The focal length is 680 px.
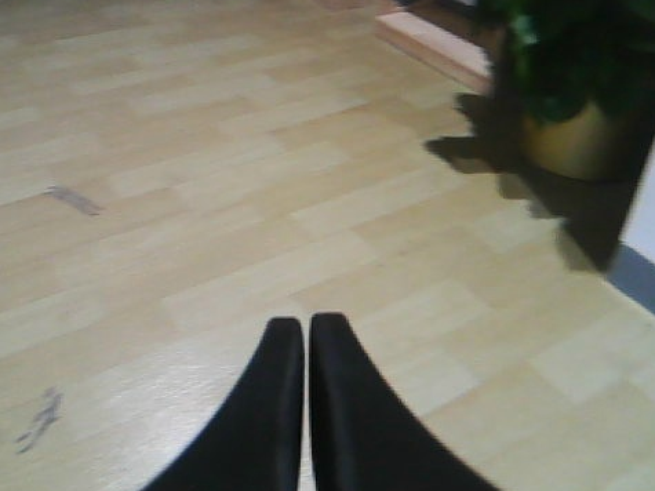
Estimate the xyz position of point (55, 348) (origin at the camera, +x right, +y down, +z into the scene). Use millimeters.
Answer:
(-505, 190, 1280)

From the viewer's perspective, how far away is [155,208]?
163.5cm

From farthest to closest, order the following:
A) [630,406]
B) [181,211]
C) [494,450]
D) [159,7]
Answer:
[159,7] → [181,211] → [630,406] → [494,450]

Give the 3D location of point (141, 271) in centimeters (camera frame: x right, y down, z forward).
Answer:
(-39.8, 5.5, 146.1)

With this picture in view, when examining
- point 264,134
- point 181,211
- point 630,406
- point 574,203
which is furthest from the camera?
point 264,134

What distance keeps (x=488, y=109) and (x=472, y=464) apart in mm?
1291

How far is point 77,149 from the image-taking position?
1.828 metres

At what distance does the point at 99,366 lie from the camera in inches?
49.35

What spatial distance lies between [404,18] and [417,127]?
71.5cm

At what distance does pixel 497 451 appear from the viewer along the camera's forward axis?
1180 millimetres

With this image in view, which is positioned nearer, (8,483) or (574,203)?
(8,483)

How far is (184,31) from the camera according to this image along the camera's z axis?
2518 mm

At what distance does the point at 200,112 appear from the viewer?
6.656 ft

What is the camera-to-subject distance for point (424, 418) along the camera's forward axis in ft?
4.002

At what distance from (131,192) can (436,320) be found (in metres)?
0.813

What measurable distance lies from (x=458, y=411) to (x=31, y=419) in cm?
72.6

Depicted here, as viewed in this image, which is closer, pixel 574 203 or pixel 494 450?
pixel 494 450

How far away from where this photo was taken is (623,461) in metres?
1.185

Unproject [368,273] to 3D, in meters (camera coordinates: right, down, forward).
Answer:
(0.090, 0.061, 1.502)

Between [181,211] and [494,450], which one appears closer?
[494,450]

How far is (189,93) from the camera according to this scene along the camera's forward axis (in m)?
2.125

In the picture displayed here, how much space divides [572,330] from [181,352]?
77.6 centimetres

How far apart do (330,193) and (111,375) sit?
732 millimetres
